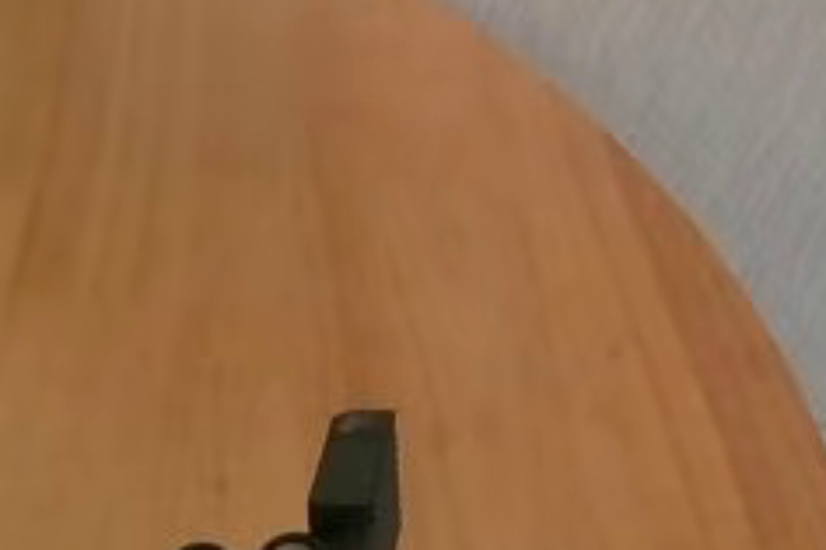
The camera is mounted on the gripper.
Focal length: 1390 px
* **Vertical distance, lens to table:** 25 cm
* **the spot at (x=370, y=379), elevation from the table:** 0 cm
